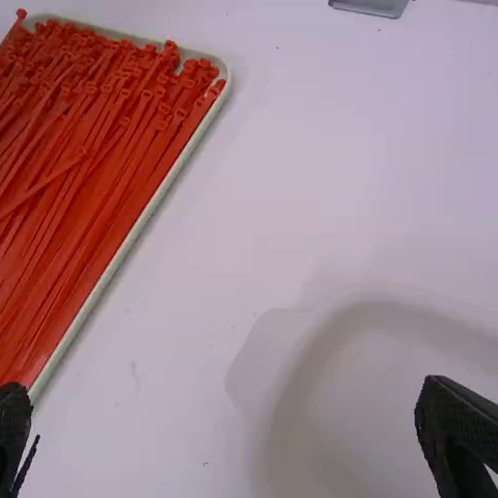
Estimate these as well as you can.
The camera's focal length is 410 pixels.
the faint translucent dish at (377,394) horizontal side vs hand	Right.
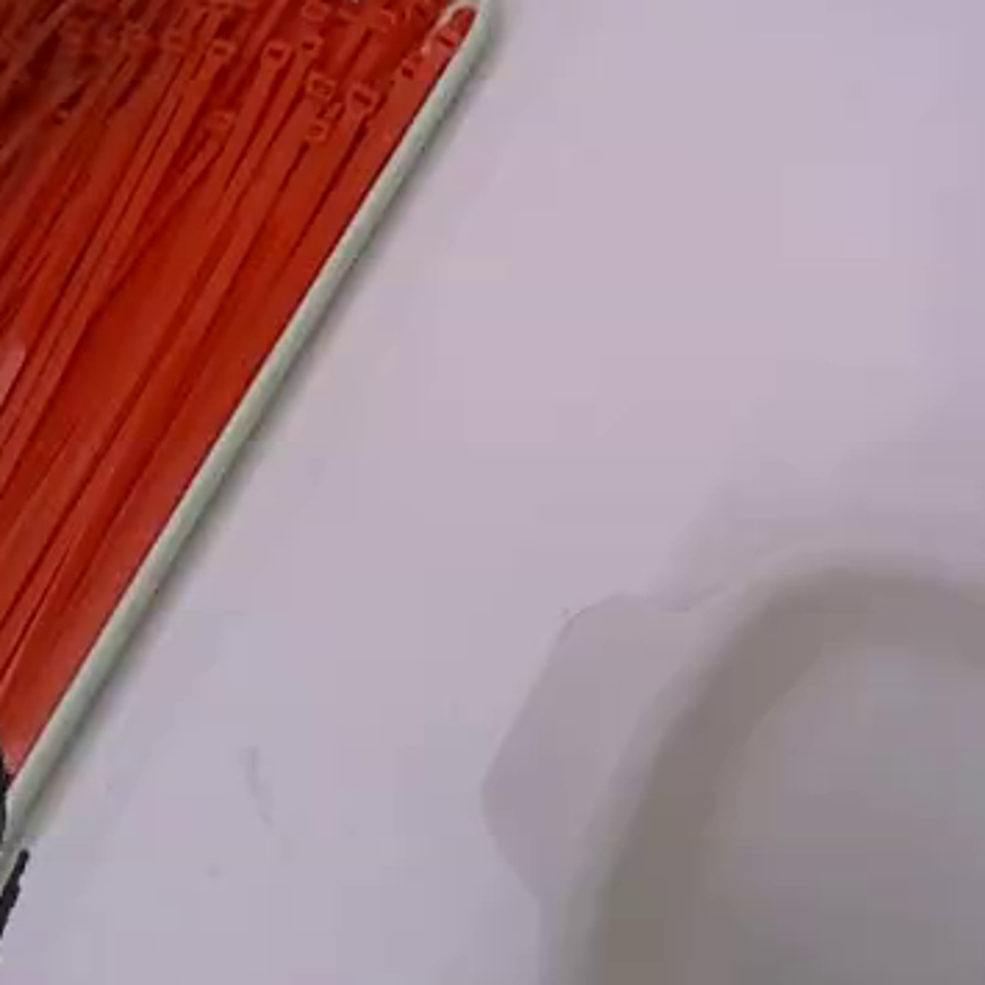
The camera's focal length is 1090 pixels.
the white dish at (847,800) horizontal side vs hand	Right.
